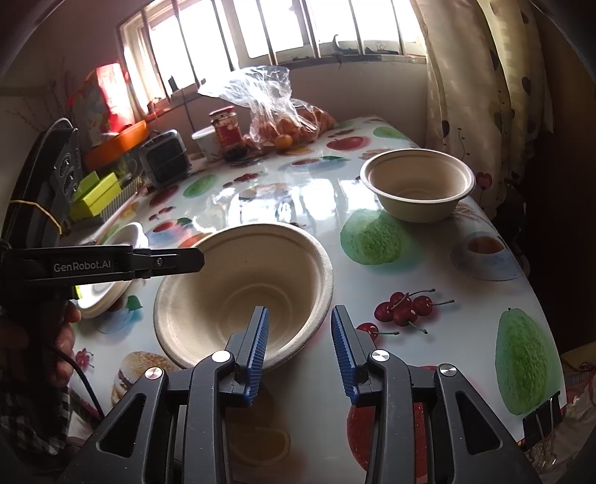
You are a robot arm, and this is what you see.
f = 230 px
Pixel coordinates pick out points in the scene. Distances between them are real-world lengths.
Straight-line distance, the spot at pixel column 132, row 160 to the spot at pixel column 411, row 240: 908 millimeters.
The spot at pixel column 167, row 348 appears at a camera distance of 123 millimeters.
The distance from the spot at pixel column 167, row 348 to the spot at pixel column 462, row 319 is 216 millimeters.
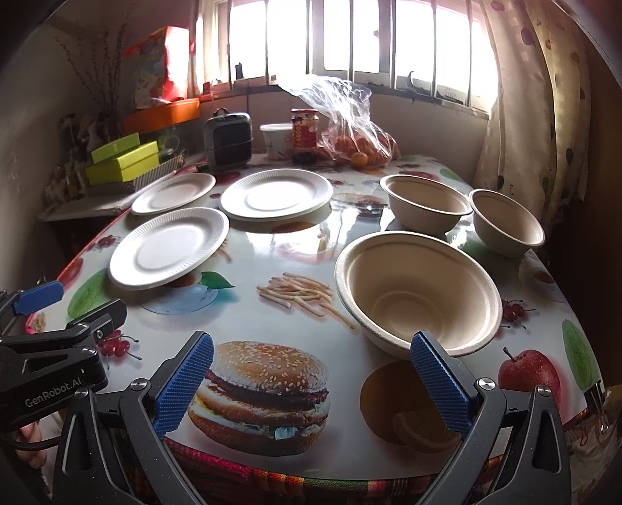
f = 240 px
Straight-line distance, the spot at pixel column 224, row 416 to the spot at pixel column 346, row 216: 279 millimeters.
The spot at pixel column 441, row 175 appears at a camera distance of 492 millimeters.
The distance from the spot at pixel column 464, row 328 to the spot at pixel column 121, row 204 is 663 millimeters.
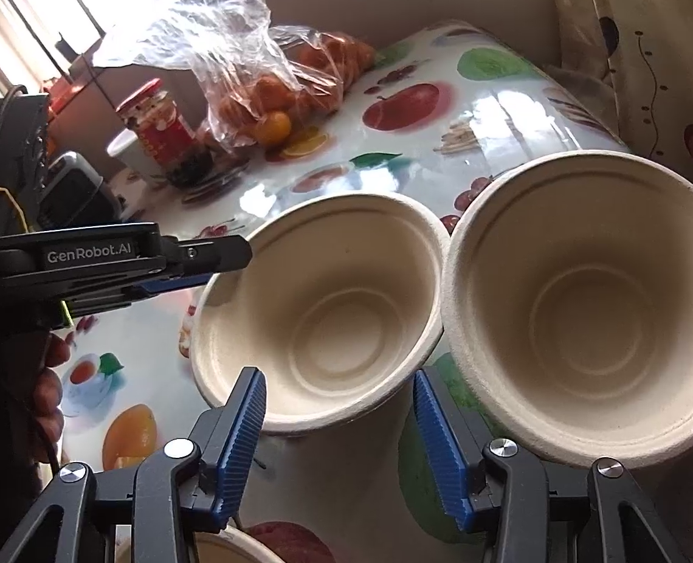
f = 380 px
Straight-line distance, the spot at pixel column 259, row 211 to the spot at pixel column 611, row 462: 307 millimeters.
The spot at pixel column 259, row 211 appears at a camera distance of 318 millimeters.
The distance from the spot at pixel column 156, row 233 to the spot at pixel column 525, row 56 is 639 millimeters.
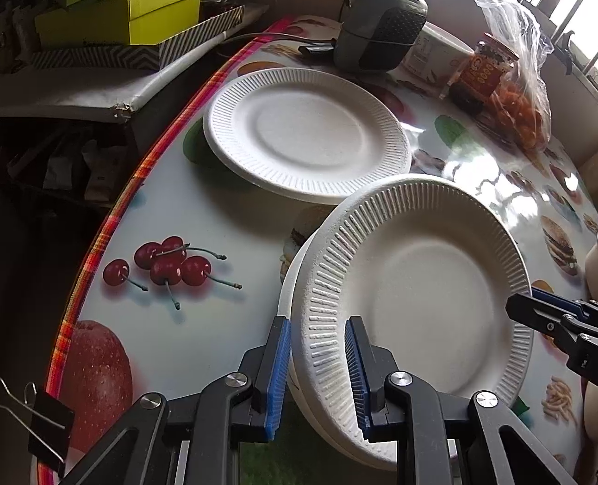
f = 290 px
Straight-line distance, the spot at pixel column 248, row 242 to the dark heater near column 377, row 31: 276 millimeters.
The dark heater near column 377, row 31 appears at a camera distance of 248 millimeters.
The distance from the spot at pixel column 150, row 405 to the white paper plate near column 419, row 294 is 143 millimeters.
